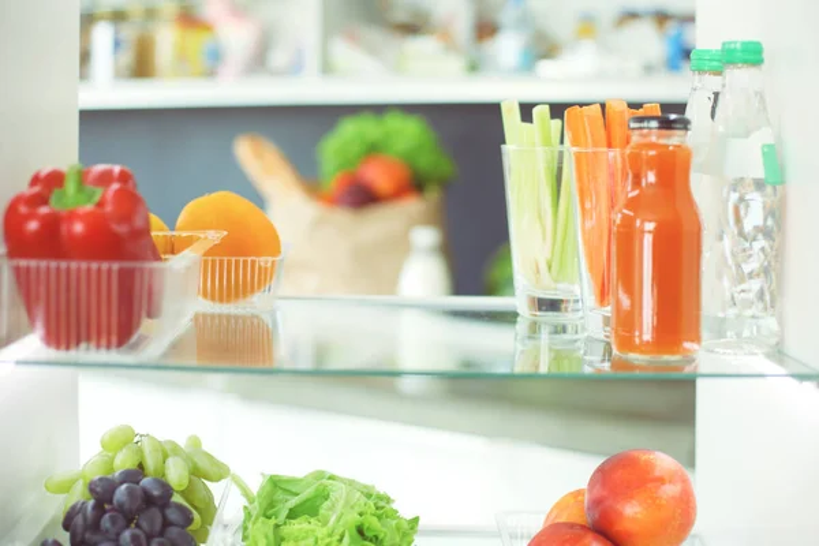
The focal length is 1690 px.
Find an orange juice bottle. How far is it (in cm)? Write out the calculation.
Position in the image: (655, 247)
Edges: (655, 359), (658, 116)
Span in pixels = √((658 − 655)² + (359 − 116)²) = 243 px
True span ≈ 16.4 cm
Depth = focal length × true span / span in pixels = 1690 × 16.4 / 243 = 114.1 cm
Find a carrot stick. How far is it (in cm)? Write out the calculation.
Position in the image: (591, 193)
Edges: (583, 108), (602, 305)
Span in pixels = √((602 − 583)² + (305 − 108)²) = 198 px
True span ≈ 14.5 cm
Depth = focal length × true span / span in pixels = 1690 × 14.5 / 198 = 123.8 cm
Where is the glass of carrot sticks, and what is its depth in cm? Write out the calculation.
Position in the image: (598, 195)
Edges: (593, 335), (609, 100)
Span in pixels = √((609 − 593)² + (335 − 100)²) = 236 px
True span ≈ 17.3 cm
Depth = focal length × true span / span in pixels = 1690 × 17.3 / 236 = 123.9 cm
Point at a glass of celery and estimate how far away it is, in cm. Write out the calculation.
Position in the image: (539, 216)
Edges: (515, 101), (553, 317)
Span in pixels = √((553 − 515)² + (317 − 101)²) = 219 px
True span ≈ 16.6 cm
Depth = focal length × true span / span in pixels = 1690 × 16.6 / 219 = 128.1 cm
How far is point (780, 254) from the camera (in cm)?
123.8
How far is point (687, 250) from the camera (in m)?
1.138
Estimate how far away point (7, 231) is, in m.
1.158
